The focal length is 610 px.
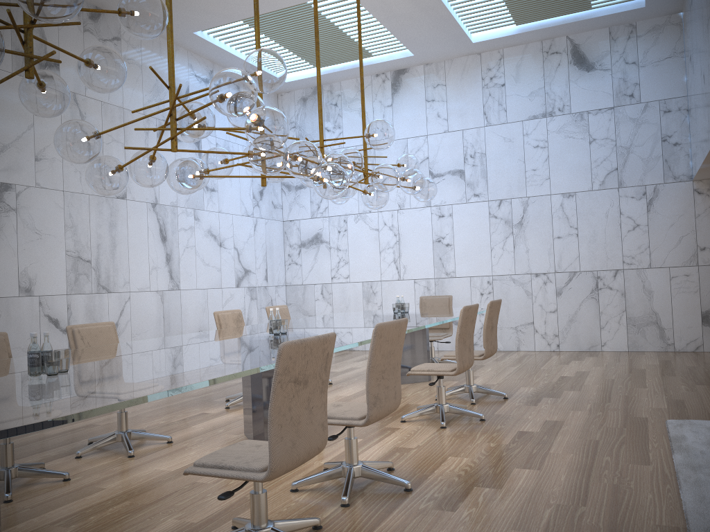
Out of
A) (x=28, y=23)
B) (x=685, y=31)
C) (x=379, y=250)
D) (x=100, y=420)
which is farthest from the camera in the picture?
(x=379, y=250)

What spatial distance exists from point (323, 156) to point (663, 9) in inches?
245

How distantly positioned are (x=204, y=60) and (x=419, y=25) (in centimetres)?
352

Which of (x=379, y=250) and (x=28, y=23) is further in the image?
(x=379, y=250)

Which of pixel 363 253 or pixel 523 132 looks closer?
pixel 523 132

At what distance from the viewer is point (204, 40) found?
928cm

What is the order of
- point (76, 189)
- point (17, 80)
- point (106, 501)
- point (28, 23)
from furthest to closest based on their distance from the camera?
point (76, 189) > point (17, 80) > point (106, 501) > point (28, 23)

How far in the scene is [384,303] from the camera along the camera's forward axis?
36.2 feet

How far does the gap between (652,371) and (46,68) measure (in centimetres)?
809

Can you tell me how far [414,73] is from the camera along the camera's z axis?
1082 cm

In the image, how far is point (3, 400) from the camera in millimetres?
2344

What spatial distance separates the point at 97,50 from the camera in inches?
143

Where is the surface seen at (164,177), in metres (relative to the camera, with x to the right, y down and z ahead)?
(-1.40, -0.65, 4.53)

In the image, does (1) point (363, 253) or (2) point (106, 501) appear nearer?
(2) point (106, 501)

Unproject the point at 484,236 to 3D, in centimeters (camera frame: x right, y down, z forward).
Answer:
(216, -49, 1027)

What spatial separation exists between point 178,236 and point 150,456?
510cm

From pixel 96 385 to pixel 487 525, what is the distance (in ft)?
6.44

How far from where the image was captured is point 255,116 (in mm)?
3823

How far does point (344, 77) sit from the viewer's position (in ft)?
36.9

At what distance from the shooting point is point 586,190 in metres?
9.60

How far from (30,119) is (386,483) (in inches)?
234

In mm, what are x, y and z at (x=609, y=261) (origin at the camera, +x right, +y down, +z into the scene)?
(3918, -69, 9454)

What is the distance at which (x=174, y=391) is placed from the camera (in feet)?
7.98
